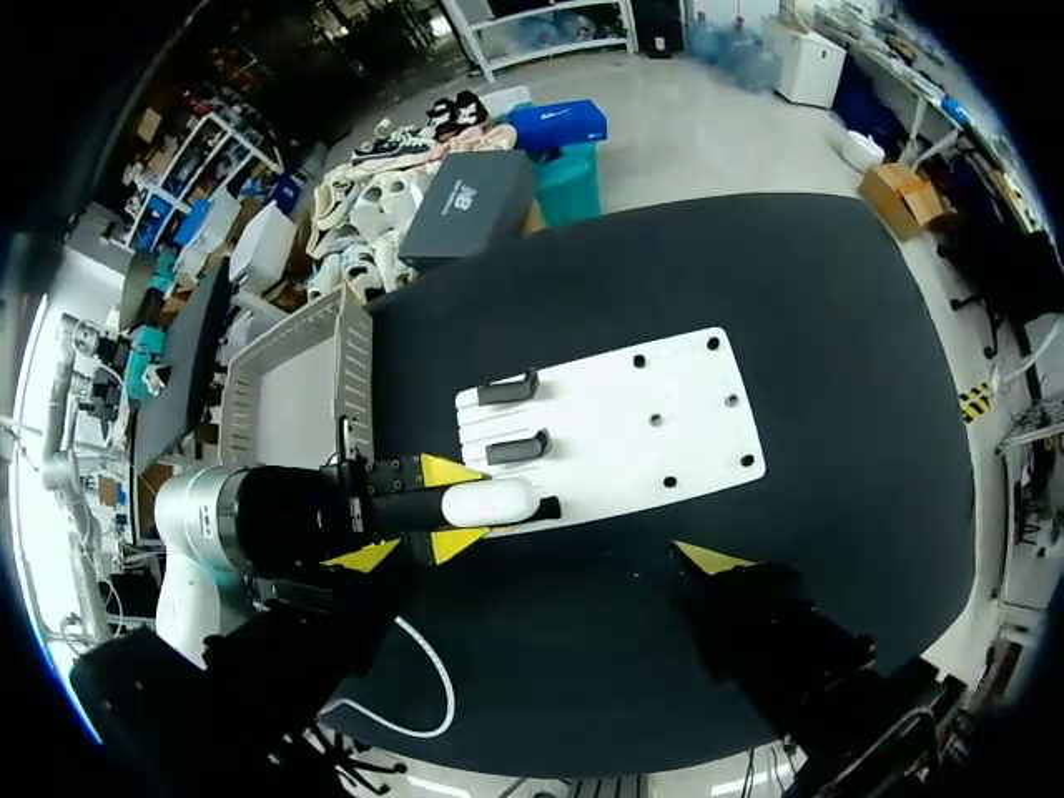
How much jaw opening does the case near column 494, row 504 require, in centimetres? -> That'd be about 2.3 cm.
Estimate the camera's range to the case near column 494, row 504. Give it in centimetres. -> Its depth is about 16.8 cm.
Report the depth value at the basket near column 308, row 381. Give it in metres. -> That's 0.476 m.
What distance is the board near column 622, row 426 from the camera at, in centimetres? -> The board near column 622, row 426 sits about 33.0 cm away.
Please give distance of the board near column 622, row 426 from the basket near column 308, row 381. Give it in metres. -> The distance is about 0.480 m.
